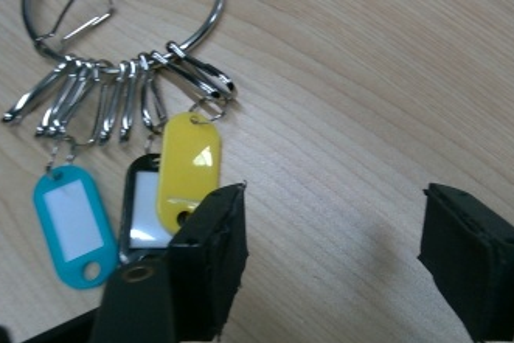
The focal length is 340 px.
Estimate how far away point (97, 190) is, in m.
0.128
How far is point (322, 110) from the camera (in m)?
0.143
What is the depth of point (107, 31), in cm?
14.9
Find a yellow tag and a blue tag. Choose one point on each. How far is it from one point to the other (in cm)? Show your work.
Yellow tag: at (190, 166), depth: about 12.6 cm
Blue tag: at (72, 221), depth: about 12.1 cm
Difference across the image: about 4.6 cm
Depth difference = 12.6 - 12.1 = 0.5 cm
Distance = sqrt(difference across the image^2 + depth difference^2) = sqrt(4.6^2 + 0.5^2) = 4.6 cm
